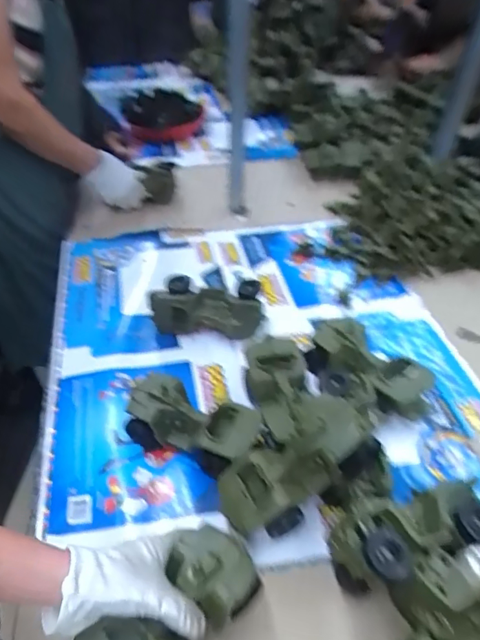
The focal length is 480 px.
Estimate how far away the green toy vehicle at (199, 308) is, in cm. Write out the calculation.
Edges: (149, 305), (264, 313)
True size ≈ 18.4 cm
Apparent size = √((264 - 149)² + (313 - 305)²) = 115 px
Depth = focal length × true size / apparent size = 480 × 18.4 / 115 = 76.8 cm
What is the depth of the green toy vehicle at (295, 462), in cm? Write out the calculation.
Edges: (229, 523), (354, 406)
True size ≈ 18.8 cm
Apparent size = √((354 - 229)² + (523 - 406)²) = 171 px
Depth = focal length × true size / apparent size = 480 × 18.8 / 171 = 52.8 cm
